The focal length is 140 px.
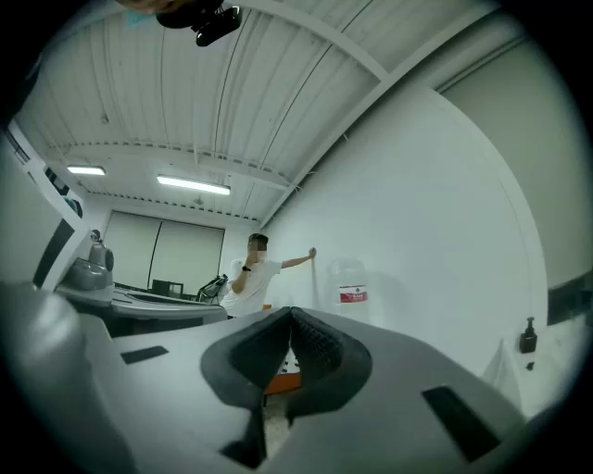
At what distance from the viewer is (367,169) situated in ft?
3.640

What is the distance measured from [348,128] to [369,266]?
5.286 feet

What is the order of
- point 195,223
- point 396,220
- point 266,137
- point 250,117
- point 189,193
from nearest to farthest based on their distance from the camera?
point 396,220
point 250,117
point 266,137
point 189,193
point 195,223

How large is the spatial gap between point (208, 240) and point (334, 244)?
3.219 m

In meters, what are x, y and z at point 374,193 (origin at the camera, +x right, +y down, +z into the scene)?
(0.653, -0.375, 1.022)

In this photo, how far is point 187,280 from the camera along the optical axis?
109.80 inches

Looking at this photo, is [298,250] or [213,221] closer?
[298,250]

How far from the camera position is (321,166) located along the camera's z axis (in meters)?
1.808

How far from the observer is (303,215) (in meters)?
2.049

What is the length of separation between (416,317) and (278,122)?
2.166m

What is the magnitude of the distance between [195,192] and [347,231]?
298.4cm

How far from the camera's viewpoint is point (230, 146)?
1616 millimetres

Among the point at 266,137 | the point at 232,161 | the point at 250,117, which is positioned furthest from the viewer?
the point at 232,161

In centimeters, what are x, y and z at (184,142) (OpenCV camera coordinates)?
(-151.5, -133.9, 140.2)

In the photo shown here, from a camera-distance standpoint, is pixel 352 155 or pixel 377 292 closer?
pixel 377 292

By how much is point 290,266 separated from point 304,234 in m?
0.538

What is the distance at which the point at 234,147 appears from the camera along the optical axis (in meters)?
1.641

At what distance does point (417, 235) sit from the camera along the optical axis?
695 mm

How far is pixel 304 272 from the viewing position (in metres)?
1.759

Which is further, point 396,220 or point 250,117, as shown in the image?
point 250,117

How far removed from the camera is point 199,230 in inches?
126.27

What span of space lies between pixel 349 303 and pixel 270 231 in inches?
110.89

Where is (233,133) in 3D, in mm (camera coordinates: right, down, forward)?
(-778, -1331, 1439)
